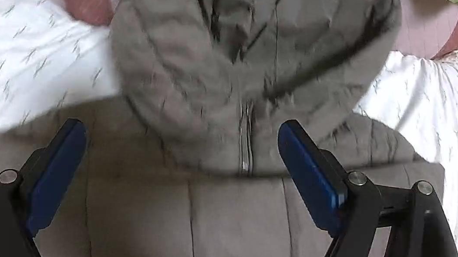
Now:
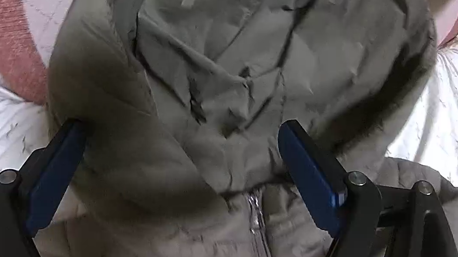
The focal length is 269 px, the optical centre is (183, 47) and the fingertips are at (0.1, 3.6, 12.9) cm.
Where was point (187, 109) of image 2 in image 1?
[209, 22]
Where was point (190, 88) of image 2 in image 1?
[213, 1]
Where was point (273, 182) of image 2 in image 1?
[262, 99]
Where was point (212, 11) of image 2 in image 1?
out of view
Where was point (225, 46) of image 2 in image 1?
out of view
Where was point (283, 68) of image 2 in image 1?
[277, 5]
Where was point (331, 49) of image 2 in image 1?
out of view
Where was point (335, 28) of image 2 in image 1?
out of view
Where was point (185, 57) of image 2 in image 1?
out of view
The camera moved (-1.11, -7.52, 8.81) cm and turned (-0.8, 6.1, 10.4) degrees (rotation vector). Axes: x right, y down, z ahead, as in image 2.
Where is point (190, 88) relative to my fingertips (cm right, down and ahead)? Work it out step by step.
In image 1: (213, 1)
Lens distortion: small
Corrected for the turn = (213, 1) rotated by (0.8, -6.1, -10.4) degrees = (175, -5)
Shift in y = -5 − 88 = -93 px
Pixels from centre = -5 − 47 = -52 px
Depth = (focal length × move down − pixels from centre × move ahead) / shift = (269 × (-7.52) − (-52) × 8.81) / (-93) = (-2022.88 − (-458.12)) / (-93) = -1564.76 / (-93) = 16.8 cm
Right of the camera = (x − centre x) × depth / focal length = (190 − 183) × 16.8 / 269 = 0.4 cm
Down from the camera = (y − centre y) × depth / focal length = (88 − 47) × 16.8 / 269 = 2.6 cm
From the fingertips = (right, down, depth) − fingertips = (0.4, 2.6, 16.8) − (0.1, 3.6, 12.9) = (0.3, -1.0, 3.9) cm
Would the fingertips close on that exact spot? no
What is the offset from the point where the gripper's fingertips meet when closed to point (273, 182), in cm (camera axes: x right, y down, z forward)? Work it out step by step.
In image 1: (262, 99)
Lens distortion: too large to triangulate
Depth ≈ 19.2 cm
Right of the camera ≈ 7.4 cm
Down from the camera ≈ 11.1 cm
From the fingertips = (right, down, depth) − fingertips = (7.4, 11.1, 19.2) − (0.1, 3.6, 12.9) = (7.3, 7.5, 6.3) cm
Would the fingertips close on that exact spot? no
